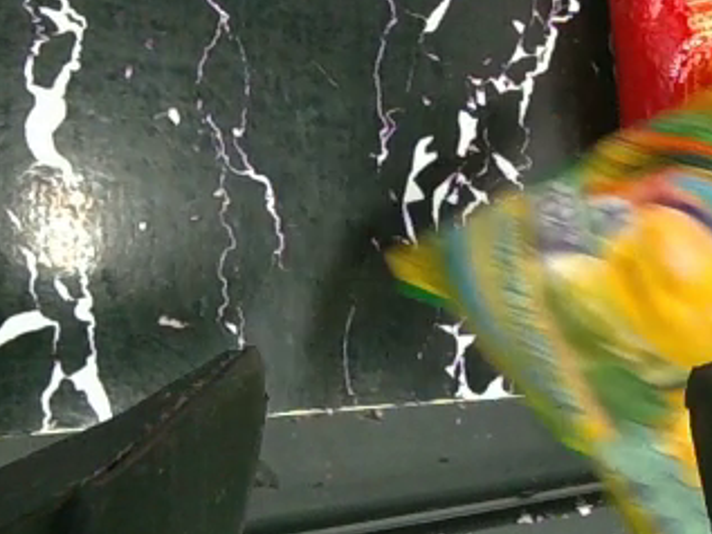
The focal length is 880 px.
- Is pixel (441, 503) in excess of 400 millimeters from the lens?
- No.
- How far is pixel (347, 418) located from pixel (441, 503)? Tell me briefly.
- Roughly 51 millimeters.
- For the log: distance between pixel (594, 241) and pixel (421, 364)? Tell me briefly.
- Looks like 86 millimeters.
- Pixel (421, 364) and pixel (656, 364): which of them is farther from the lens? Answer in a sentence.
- Pixel (421, 364) is farther.
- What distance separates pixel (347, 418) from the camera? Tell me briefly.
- Approximately 268 millimeters.
